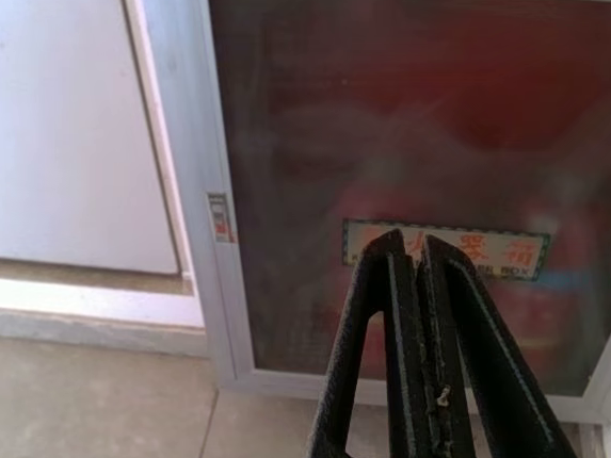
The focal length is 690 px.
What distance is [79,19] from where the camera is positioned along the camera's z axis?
1.054 meters

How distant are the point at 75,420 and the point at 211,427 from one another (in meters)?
0.272

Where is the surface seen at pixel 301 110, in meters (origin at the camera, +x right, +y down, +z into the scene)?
(-0.002, -0.140, 0.835)

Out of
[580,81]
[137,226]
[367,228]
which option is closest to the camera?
[580,81]

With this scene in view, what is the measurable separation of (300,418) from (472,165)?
726mm

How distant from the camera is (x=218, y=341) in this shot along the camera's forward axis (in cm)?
114.9

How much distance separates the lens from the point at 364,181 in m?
0.889

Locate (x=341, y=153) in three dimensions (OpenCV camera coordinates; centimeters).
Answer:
(4.8, -9.2, 86.6)

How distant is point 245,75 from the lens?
817mm

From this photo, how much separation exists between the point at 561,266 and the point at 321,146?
14.64 inches

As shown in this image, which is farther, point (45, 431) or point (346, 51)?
point (45, 431)

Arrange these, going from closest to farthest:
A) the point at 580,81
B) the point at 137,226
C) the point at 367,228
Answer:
the point at 580,81 < the point at 367,228 < the point at 137,226

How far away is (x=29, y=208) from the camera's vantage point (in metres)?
1.332

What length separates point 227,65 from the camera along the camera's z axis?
812 millimetres

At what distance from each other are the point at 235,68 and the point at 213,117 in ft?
0.247

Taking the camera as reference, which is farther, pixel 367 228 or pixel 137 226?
pixel 137 226

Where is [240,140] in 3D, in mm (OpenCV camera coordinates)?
(-78, -110, 878)

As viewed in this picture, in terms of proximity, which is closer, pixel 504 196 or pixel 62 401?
pixel 504 196

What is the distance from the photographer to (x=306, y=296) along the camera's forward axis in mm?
1054

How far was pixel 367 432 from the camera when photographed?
1.321m

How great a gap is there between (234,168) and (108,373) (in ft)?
2.465

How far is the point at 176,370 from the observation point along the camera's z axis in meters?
1.473

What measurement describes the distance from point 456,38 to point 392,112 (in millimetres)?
115
